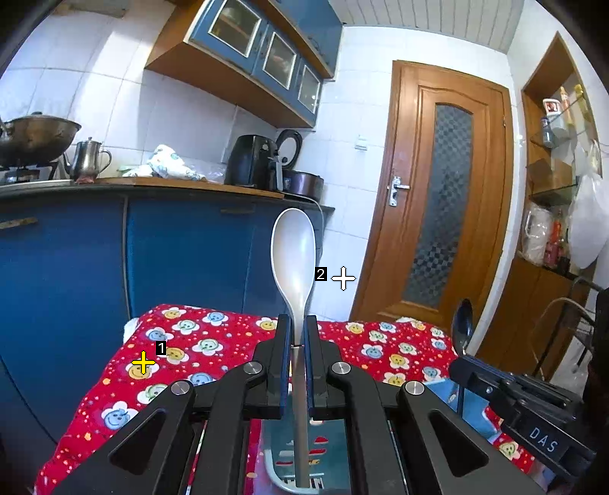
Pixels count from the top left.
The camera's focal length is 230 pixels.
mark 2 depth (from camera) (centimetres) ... 152
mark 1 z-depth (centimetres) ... 21
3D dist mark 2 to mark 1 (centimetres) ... 139
